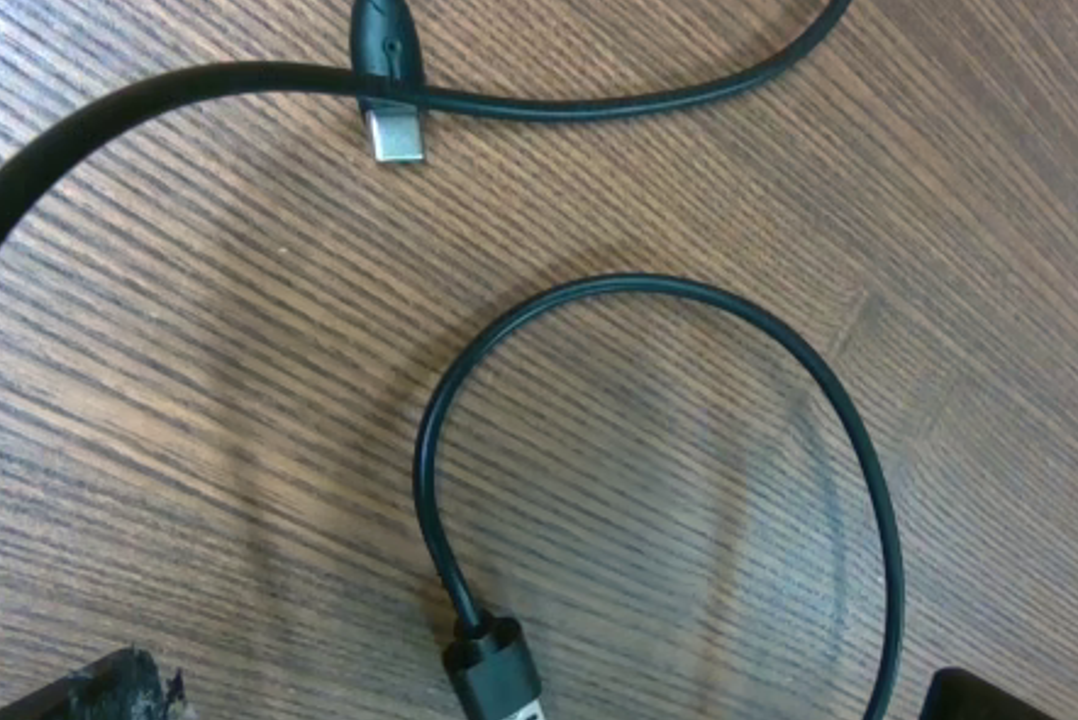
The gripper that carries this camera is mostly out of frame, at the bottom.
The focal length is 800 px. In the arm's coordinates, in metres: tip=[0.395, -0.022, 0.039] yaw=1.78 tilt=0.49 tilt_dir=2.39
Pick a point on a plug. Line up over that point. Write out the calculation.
Plug: pixel (489, 662)
Spot straight below the gripper: (437, 566)
Offset right in the image ≈ 0.008 m
Offset up in the image ≈ -0.018 m
Image right, in the arm's axes = (cos(yaw), sin(yaw)) = (cos(1.78), sin(1.78)) = (-0.208, 0.978)
Image up, in the arm's axes = (-sin(yaw), cos(yaw)) = (-0.978, -0.208)
Move = offset right × image right + offset up × image up = 0.008 × (-0.208, 0.978) + (-0.018) × (-0.978, -0.208) = (0.016, 0.012) m
New position = tip + move = (0.395, -0.022) + (0.016, 0.012) = (0.411, -0.010) m
Length of the move = √(0.016² + 0.012²) = 0.02000 m
Lined up before moving (within 0.02 m)? 0.02000 ≥ 0.02, so no
